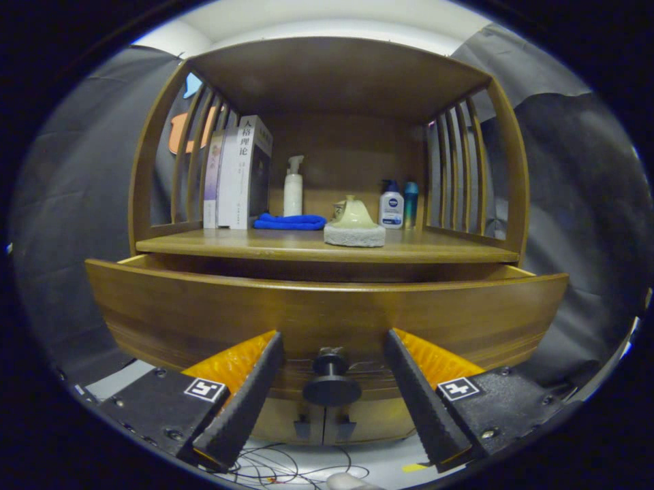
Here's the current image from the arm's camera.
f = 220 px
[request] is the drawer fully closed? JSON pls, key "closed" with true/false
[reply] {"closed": false}
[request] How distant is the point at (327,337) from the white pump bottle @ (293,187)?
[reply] approximately 434mm
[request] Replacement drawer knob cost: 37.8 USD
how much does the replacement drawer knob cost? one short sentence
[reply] The replacement drawer knob costs 37.8 USD.
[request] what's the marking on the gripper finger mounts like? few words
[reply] black and white square tags
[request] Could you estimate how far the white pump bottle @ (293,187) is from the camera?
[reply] approximately 500mm
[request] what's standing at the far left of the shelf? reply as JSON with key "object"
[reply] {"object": "books"}
